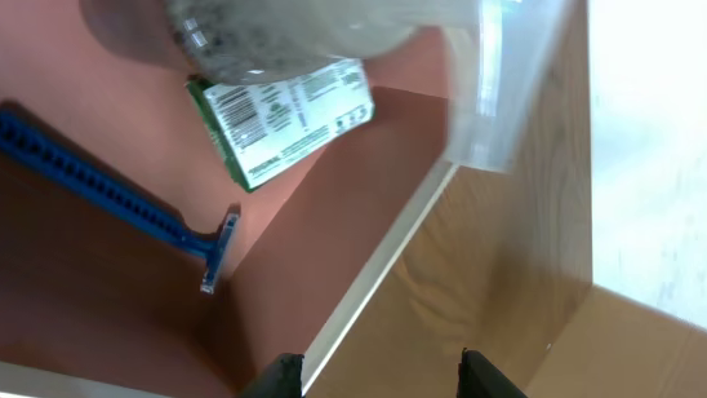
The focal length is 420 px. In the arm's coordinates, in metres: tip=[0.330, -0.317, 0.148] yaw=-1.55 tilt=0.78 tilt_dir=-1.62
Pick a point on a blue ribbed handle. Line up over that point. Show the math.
Blue ribbed handle: at (8, 133)
Spot straight below the gripper: (134, 180)
Offset right in the image ≈ -0.037 m
Offset up in the image ≈ 0.029 m
Image right, in the arm's axes = (cos(yaw), sin(yaw)) = (cos(-1.55), sin(-1.55)) = (0.021, -1.000)
Image up, in the arm's axes = (-sin(yaw), cos(yaw)) = (1.000, 0.021)
Move = offset right · image right + offset up · image up = -0.037 · (0.021, -1.000) + 0.029 · (1.000, 0.021) = (0.028, 0.038) m
New position = tip + move = (0.330, -0.317) + (0.028, 0.038) = (0.358, -0.279) m
Length of the move = √(0.028² + 0.038²) = 0.047 m
Lined up before the move (within 0.02 m)? 0.047 ≥ 0.02, so no
